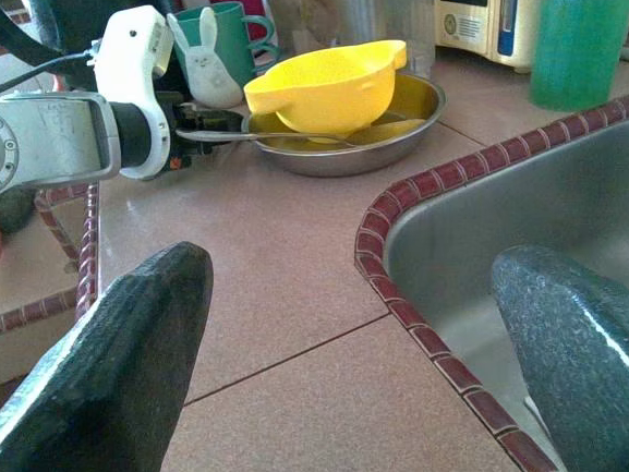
Camera distance of the surface at x=473, y=451? Round it. Answer: 15 cm
Camera distance of the spoon located at x=215, y=136? Round it. Answer: 32 cm
Camera distance of the surface at x=46, y=294? Round it. Answer: 46 cm
Camera distance of the surface at x=228, y=123? Round it. Answer: 36 cm
Camera distance of the surface at x=88, y=146? Round it. Answer: 28 cm
Camera distance of the surface at x=91, y=155? Round it. Answer: 28 cm
Guess how far the surface at x=396, y=122 is from the lens. Round it. Answer: 33 cm
From this vantage point, how far off is the surface at x=52, y=386? Round it. Answer: 6 cm
